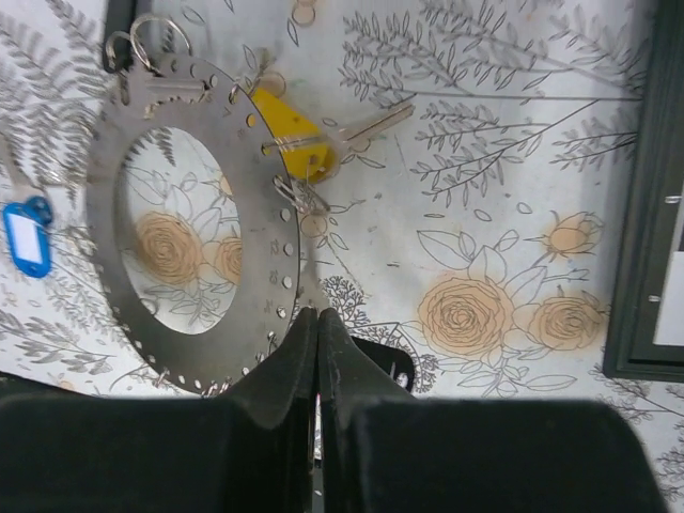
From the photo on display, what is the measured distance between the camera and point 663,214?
0.15 m

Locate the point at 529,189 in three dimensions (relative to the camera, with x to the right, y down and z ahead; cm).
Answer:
(7.2, -2.6, 18.0)

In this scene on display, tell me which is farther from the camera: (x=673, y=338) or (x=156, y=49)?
(x=156, y=49)

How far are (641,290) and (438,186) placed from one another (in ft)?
0.26

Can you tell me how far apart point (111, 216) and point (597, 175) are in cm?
21.5

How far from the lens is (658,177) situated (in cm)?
15.0

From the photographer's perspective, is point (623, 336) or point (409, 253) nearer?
point (623, 336)

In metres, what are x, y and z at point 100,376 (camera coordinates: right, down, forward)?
(-0.149, 0.074, 0.277)

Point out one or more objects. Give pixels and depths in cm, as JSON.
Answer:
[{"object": "yellow-headed key", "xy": [297, 139], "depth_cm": 18.5}]

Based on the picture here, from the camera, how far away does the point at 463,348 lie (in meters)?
0.21

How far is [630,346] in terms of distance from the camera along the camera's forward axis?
173 mm

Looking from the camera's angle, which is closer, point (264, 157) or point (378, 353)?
point (264, 157)

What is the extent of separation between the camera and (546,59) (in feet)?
0.53

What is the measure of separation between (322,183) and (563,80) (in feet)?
0.32

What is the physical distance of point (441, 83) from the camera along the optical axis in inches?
6.80

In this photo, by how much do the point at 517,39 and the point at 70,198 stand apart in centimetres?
21.7

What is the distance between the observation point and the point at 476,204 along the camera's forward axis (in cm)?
18.7

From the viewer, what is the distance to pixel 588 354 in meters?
0.20
